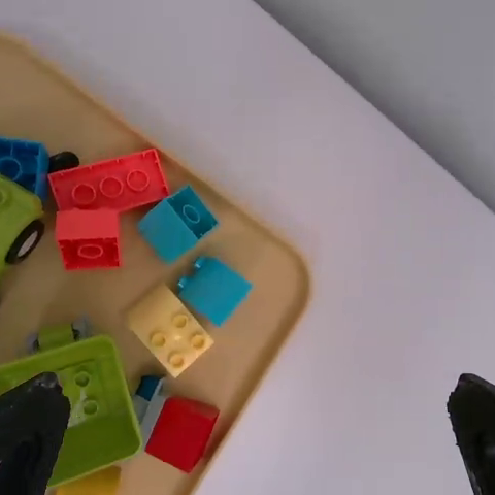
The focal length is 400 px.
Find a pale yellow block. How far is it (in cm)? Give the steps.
Pixel: (171, 329)
Edges: (141, 299), (195, 360)
Size in pixels = sqrt((195 - 141)^2 + (360 - 299)^2) = 81 px
Physical size ≈ 4.9 cm
Distance from the camera = focal length * physical size / size in pixels = 400 * 4.9 / 81 = 24.2 cm
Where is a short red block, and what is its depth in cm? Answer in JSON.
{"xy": [87, 236], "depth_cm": 21.3}
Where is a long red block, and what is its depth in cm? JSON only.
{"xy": [110, 184], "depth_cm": 24.0}
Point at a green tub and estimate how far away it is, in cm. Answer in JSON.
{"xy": [106, 422], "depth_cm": 21.3}
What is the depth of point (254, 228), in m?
0.275
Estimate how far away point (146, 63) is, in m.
0.262
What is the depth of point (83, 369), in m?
0.210
